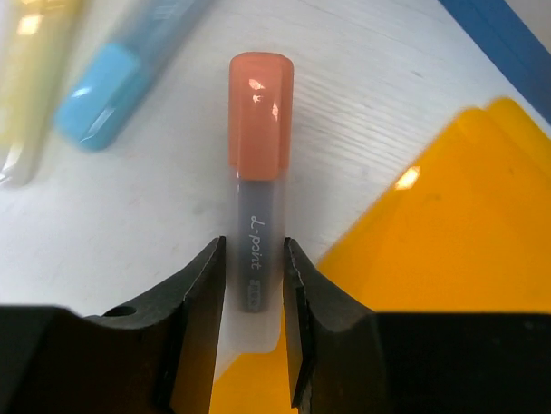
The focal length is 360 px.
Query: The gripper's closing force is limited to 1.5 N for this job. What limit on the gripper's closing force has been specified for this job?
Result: The closing force is limited to 1.5 N.
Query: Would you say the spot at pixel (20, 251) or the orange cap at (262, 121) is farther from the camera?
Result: the spot at pixel (20, 251)
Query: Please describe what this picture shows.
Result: A close-up view from a gripper shows its two dark fingers around a slim, capped, tube-like item on a pale surface, with other colourful objects nearby.
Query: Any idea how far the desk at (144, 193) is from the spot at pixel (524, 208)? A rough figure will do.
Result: 18 centimetres
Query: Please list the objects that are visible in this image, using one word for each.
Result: Gripper, pens, table, sheet
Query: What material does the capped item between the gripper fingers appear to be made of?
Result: Apparently plastic
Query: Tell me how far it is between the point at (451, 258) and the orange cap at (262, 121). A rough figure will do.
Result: 11 centimetres
